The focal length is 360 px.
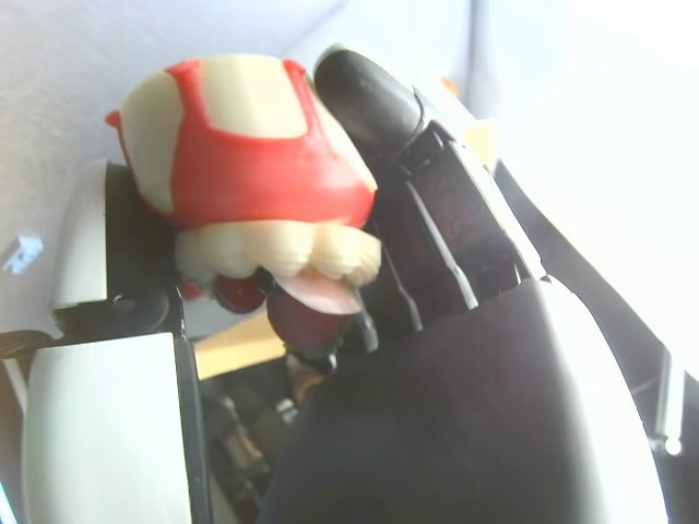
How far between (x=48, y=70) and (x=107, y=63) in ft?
0.10

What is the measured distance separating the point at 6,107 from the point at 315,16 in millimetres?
202

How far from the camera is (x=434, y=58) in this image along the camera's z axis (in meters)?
0.38

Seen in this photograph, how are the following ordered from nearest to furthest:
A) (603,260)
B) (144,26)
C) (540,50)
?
1. (144,26)
2. (540,50)
3. (603,260)

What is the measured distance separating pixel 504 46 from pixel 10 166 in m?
0.43

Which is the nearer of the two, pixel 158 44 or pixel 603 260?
pixel 158 44

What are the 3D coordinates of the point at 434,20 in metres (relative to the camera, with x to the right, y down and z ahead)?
(0.057, -0.246, 0.339)

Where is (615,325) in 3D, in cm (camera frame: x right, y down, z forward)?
(34.9, 6.8, 51.8)

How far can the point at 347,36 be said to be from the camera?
269 millimetres

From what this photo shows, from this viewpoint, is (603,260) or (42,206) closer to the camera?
(42,206)

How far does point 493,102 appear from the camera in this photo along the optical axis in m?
0.45

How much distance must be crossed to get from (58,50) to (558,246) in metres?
0.59

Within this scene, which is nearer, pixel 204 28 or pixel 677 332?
pixel 204 28

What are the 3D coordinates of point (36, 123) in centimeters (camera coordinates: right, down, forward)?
(-20.5, -9.4, 21.2)

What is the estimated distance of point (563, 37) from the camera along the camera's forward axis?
1.045 ft

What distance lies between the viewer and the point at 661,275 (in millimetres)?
445

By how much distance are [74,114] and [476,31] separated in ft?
1.23

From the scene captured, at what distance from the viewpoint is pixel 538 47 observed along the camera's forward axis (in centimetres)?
34.4

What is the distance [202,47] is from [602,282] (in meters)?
0.56

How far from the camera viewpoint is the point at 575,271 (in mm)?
547

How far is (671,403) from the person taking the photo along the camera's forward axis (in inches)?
18.31

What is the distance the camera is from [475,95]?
463 millimetres

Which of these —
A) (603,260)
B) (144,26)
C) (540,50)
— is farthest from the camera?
(603,260)
